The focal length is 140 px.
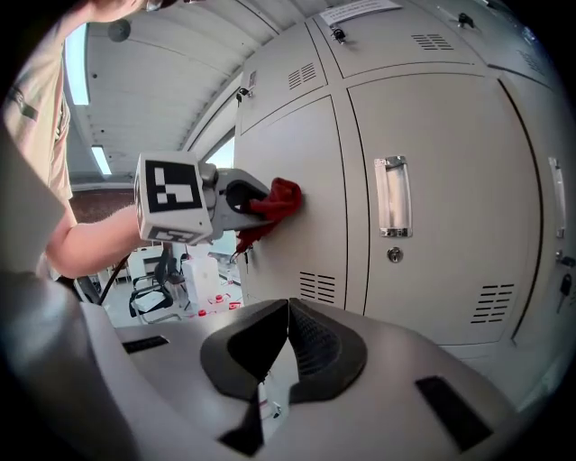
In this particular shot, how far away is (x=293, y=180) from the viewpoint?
0.782 ft

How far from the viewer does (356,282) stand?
18.6cm

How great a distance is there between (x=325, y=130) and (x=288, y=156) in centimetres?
8.3

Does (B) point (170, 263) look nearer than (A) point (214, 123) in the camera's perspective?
No

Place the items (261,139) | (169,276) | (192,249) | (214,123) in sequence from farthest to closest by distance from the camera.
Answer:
(169,276) > (214,123) > (192,249) > (261,139)

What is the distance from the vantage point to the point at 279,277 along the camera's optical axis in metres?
0.275

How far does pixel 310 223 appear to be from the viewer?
0.225 m

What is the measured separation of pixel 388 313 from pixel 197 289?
1.475 m

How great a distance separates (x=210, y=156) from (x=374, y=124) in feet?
9.634

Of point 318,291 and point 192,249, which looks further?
point 192,249

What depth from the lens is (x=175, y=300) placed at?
5.940 ft

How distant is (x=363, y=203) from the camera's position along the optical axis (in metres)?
0.173

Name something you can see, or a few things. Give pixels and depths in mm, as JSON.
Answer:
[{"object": "metal handle", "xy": [393, 193], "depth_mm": 148}, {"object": "cloth", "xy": [280, 201], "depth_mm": 199}, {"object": "lock", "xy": [395, 254], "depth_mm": 152}]

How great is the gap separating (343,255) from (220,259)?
2440 mm

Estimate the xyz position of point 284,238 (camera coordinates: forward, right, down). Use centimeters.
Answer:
(26.0, -0.7, 1.6)

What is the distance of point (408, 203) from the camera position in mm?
138

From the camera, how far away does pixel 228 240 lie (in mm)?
1997

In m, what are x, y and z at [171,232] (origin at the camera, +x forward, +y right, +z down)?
(0.106, -0.109, 0.002)
